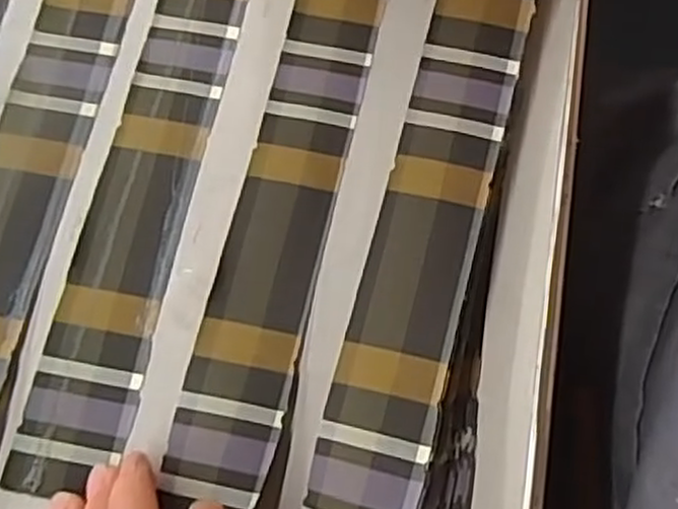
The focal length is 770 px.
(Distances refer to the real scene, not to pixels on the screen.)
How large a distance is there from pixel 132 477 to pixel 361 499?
0.230ft

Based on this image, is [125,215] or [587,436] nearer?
[125,215]

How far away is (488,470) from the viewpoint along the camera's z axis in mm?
250

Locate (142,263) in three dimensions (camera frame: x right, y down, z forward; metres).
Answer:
(-0.069, 0.002, 0.282)

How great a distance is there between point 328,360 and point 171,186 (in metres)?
0.090

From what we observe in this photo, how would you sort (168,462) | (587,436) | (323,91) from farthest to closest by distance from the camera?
(587,436) > (323,91) > (168,462)

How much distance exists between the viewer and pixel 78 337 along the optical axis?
0.912 feet

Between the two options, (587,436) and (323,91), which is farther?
(587,436)

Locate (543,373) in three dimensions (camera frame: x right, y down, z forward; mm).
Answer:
(70, 40, 257)

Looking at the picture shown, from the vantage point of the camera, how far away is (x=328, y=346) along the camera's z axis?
0.852 ft

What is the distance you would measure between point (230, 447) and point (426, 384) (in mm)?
68

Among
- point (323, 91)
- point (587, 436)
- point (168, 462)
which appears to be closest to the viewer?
point (168, 462)

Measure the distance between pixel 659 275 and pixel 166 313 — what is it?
206mm

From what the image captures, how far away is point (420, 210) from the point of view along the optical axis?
261mm

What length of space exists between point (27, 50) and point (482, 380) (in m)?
0.215

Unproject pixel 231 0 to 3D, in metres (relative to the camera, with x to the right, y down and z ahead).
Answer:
(-0.042, -0.102, 0.306)

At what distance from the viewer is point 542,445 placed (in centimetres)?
25.3

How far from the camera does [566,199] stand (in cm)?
27.4

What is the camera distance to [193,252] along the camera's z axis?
0.282 meters

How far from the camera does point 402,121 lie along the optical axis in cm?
27.1

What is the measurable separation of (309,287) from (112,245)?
0.239 feet

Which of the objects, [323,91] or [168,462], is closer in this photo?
[168,462]

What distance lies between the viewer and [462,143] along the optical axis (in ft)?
0.867
